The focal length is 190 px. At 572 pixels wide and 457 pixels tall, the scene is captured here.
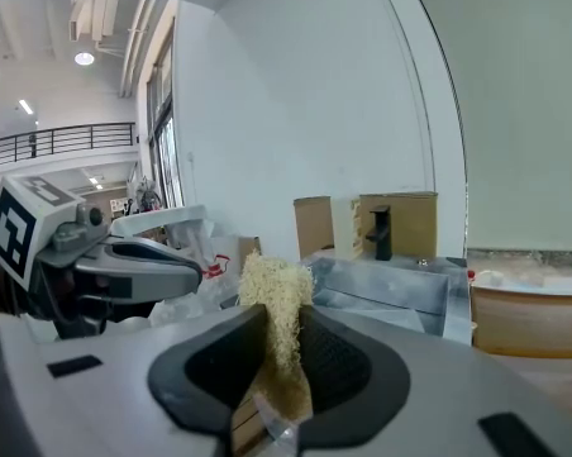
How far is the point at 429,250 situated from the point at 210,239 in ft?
3.98

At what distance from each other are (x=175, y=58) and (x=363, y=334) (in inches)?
120.80

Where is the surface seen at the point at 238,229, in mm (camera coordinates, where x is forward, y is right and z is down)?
(1380, -348, 11)

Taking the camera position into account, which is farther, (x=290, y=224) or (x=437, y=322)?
(x=290, y=224)

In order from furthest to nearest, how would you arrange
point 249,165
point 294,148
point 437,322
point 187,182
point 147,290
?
point 187,182
point 249,165
point 294,148
point 437,322
point 147,290

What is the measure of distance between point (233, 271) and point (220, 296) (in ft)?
0.53

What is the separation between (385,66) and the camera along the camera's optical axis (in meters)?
0.50

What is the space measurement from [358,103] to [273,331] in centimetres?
79.1

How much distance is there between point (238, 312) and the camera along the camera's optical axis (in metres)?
0.10

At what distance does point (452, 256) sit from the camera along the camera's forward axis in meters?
0.51

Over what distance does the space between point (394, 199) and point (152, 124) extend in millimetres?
5140

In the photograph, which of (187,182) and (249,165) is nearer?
(249,165)

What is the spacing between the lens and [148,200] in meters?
3.47

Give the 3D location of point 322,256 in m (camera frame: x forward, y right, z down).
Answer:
(0.696, 0.133, 0.103)

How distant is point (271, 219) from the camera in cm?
110.8

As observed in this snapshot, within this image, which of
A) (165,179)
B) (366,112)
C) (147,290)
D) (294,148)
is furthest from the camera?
(165,179)

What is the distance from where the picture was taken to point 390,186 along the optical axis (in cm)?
62.6

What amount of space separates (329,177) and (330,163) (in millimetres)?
60

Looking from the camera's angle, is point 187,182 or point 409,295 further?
point 187,182

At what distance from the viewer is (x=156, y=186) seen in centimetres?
370.2

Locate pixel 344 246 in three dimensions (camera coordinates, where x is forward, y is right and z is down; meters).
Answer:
(0.620, 0.195, 0.060)

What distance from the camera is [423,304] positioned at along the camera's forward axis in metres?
0.47

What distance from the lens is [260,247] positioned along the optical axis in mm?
1249
